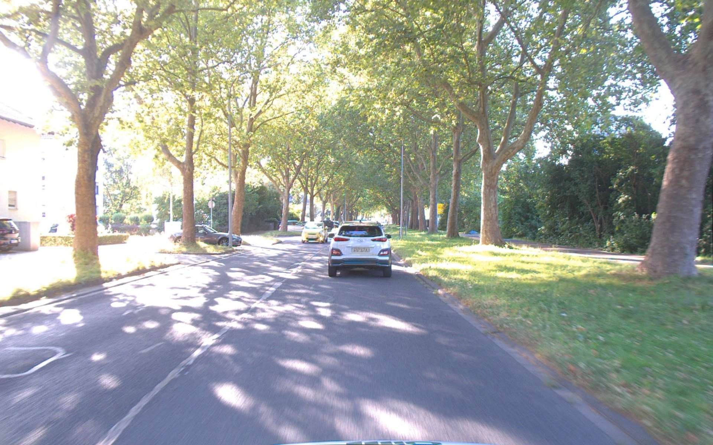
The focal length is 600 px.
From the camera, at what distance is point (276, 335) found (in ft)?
26.4

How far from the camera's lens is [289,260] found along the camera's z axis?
2356 centimetres

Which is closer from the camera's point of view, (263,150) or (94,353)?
(94,353)

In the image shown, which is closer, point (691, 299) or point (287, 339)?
point (287, 339)

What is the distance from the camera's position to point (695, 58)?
1122 centimetres

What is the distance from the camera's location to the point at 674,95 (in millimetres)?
11468

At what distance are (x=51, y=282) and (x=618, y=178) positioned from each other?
77.7 feet

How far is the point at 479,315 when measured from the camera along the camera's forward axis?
9802 millimetres

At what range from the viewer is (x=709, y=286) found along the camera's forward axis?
1051cm

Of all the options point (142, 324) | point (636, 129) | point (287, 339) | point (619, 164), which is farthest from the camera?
point (619, 164)

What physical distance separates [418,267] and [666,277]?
29.3ft

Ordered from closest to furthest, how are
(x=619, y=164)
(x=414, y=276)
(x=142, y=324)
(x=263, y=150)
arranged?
(x=142, y=324)
(x=414, y=276)
(x=619, y=164)
(x=263, y=150)

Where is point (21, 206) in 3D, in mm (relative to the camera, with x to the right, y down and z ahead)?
(-20096, -681, 35350)

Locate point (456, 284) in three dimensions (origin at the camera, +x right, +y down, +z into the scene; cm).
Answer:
(211, 141, 1347)

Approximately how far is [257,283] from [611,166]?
21823 millimetres

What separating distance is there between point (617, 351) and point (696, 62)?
24.7 feet

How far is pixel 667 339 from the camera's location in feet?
21.5

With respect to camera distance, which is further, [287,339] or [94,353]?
[287,339]

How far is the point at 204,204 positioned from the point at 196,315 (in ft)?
181

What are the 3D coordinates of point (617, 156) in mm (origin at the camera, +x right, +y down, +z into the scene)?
(12169, -2832, 28665)

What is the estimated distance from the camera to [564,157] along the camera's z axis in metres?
36.5

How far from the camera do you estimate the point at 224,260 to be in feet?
76.5

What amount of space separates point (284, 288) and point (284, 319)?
4.28m
